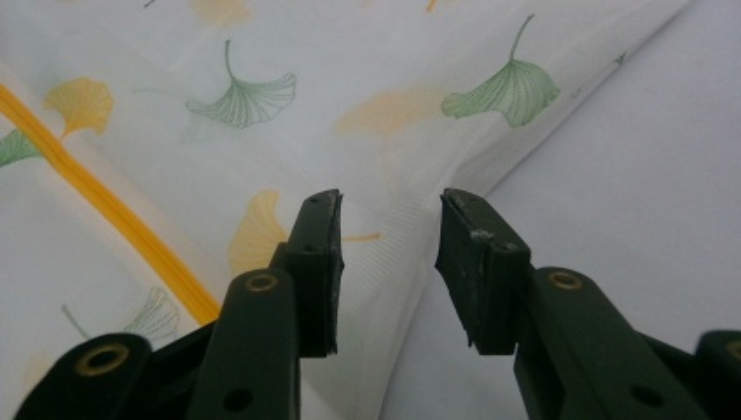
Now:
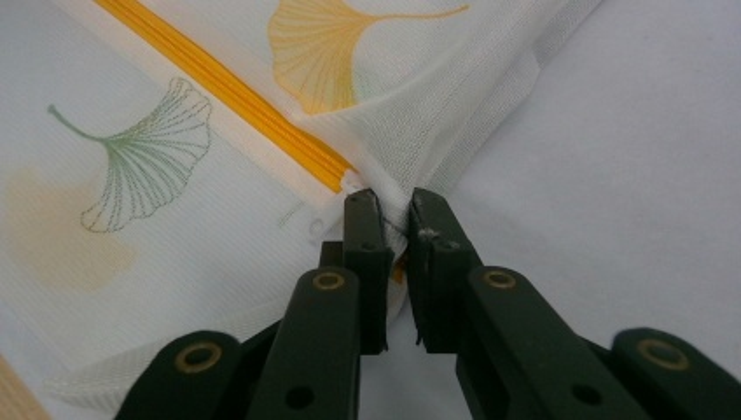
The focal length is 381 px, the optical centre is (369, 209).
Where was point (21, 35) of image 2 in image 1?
[49, 240]
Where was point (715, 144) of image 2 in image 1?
hidden
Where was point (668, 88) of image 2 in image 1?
hidden
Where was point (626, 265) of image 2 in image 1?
out of view
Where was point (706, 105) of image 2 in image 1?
hidden
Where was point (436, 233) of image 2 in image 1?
on the gripper
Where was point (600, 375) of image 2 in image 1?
on the gripper
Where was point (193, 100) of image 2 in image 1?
[170, 301]
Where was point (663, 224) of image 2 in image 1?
out of view
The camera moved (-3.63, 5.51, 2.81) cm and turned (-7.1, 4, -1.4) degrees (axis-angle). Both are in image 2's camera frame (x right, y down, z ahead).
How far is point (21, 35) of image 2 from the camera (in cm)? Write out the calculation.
Same point in image 1: (49, 240)
Lens distortion: small
Corrected for the turn = (49, 240) rotated by (7.1, -4, 1.4) degrees = (1, 185)
Parallax in y = 185 - 35 = 150 px
Pixels from centre = 185 - 209 = -24 px
Depth = (focal length · move down - pixels from centre · move ahead) / parallax = (381 · 5.51 - (-24) · 2.81) / 150 = (2099.31 - (-67.44)) / 150 = 2166.75 / 150 = 14.4 cm
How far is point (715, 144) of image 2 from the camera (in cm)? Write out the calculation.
Same point in image 1: hidden, so can't triangulate
Depth by eye ≈ 10.8 cm
